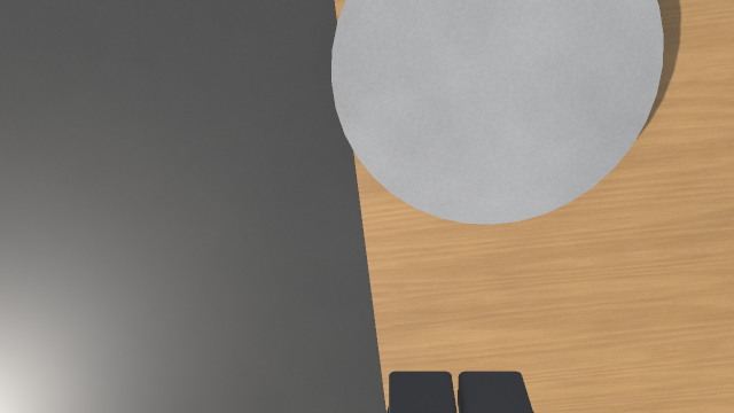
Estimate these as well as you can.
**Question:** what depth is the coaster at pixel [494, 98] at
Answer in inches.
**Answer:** approximately 6.9 inches

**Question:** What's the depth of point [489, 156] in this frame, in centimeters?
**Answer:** approximately 18.0 centimeters

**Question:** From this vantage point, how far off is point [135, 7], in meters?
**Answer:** approximately 0.171 meters

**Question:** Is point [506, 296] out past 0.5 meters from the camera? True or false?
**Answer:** false

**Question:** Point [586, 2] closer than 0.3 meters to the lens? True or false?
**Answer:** true

